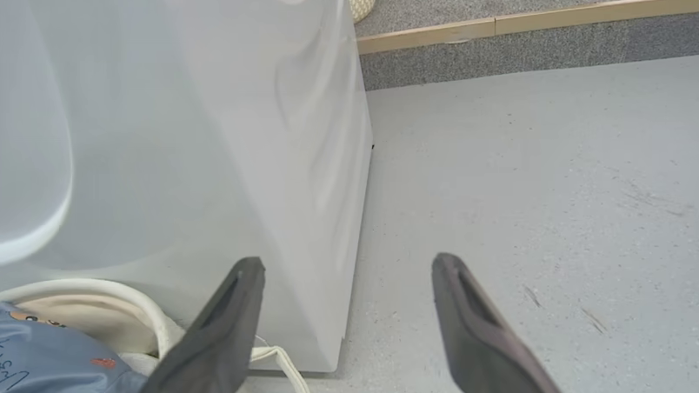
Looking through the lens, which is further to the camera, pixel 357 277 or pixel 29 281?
pixel 357 277

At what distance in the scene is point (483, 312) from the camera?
8.9 centimetres

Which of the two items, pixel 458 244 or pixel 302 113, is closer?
pixel 302 113

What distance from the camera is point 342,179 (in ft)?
1.684

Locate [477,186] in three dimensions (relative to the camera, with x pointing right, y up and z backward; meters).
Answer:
(0.192, 0.015, -0.654)

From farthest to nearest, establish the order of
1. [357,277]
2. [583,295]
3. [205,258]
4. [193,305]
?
1. [357,277]
2. [583,295]
3. [193,305]
4. [205,258]

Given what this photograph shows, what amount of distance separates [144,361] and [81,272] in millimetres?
102

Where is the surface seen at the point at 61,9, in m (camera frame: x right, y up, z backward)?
(-0.136, 0.088, -0.199)

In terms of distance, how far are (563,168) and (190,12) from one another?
0.594 meters

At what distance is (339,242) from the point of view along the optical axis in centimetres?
49.0

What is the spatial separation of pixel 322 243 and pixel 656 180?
0.491 meters

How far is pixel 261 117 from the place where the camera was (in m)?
0.292

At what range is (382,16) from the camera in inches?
36.06

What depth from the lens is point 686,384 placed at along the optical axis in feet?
1.310

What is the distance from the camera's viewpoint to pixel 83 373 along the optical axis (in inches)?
12.16

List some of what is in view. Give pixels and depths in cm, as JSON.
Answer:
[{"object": "white washing machine", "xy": [184, 114], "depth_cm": 23.3}, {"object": "cream canvas basket", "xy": [84, 290], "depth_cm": 36.4}]

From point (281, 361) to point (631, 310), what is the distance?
38.7 centimetres

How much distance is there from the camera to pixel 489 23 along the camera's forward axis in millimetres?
812
